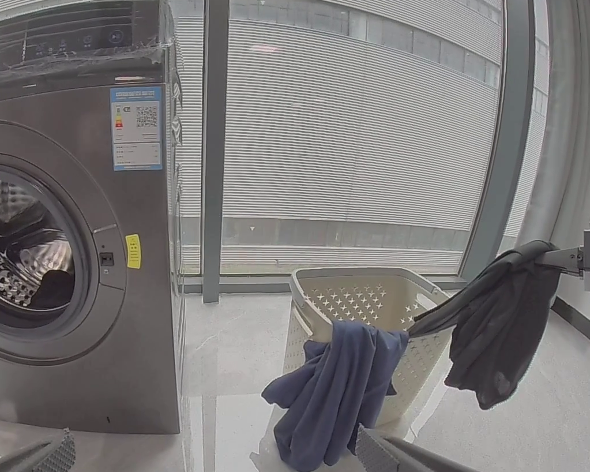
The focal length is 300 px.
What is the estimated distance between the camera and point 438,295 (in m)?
0.753

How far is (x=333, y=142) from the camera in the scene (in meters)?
1.255

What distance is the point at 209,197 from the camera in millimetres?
1030

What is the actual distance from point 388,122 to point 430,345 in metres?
0.972

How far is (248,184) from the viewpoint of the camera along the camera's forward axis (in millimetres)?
1215

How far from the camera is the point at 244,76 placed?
106.6cm

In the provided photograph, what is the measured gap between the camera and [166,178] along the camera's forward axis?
38.3 centimetres

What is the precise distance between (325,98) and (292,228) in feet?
1.808

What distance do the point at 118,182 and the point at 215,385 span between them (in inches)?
25.07

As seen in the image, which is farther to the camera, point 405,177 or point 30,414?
point 405,177

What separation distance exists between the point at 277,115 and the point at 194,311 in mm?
827

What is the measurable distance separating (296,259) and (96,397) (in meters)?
1.051

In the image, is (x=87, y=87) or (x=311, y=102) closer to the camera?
(x=87, y=87)

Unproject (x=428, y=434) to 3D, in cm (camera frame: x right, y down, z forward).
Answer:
(39.9, 51.4, 70.9)

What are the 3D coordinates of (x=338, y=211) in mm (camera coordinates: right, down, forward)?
(193, -110, 1381)

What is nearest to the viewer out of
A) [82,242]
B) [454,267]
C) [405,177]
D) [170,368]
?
[82,242]

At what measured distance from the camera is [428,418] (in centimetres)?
76.8

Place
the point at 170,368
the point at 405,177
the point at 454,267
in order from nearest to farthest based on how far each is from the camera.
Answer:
1. the point at 170,368
2. the point at 405,177
3. the point at 454,267

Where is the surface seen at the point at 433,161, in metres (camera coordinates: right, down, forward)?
(0.664, -0.358, 1.435)

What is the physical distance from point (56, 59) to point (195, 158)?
77.2 cm

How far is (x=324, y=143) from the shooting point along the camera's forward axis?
1247mm

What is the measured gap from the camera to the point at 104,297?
1.339 ft

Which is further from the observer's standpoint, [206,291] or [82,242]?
[206,291]
